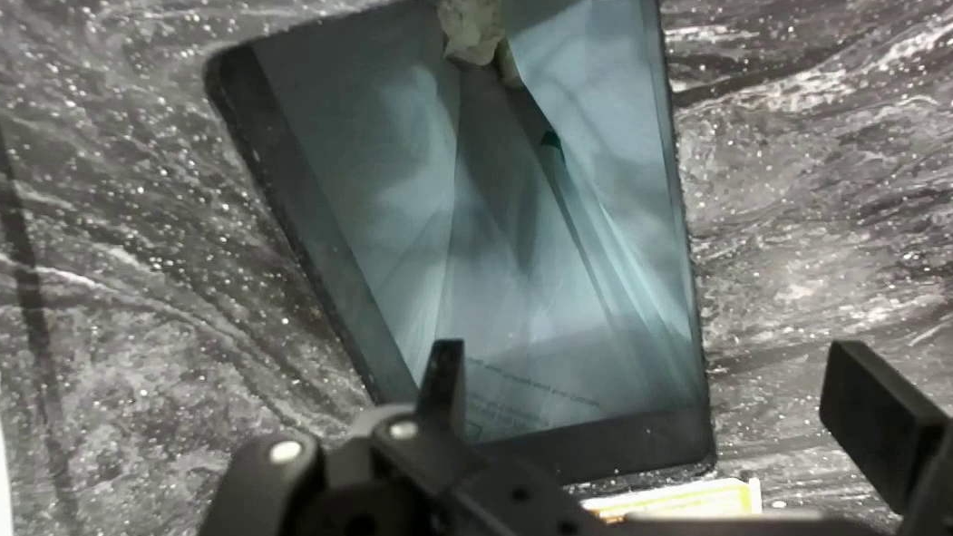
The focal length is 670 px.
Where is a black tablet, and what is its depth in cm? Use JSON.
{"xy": [366, 144], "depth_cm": 22.8}
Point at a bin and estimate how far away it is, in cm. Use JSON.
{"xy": [318, 226], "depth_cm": 24.6}
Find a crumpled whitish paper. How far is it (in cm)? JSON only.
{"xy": [474, 22], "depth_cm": 20.5}
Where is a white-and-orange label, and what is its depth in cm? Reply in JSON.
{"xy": [685, 499], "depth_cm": 33.7}
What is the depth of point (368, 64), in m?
0.212
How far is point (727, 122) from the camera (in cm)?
22.3
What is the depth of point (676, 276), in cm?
25.9
